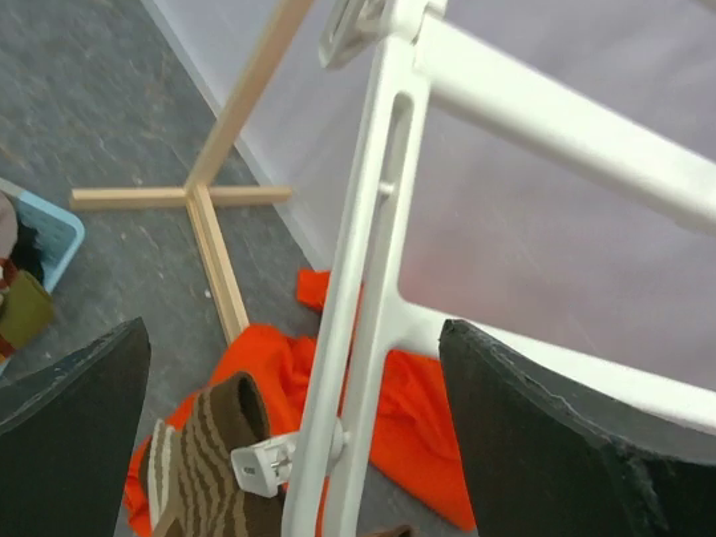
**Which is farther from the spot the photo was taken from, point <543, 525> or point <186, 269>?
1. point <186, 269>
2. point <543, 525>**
1.

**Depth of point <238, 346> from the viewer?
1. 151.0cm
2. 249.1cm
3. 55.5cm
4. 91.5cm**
3.

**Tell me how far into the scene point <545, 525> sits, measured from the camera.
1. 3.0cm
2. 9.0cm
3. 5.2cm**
2.

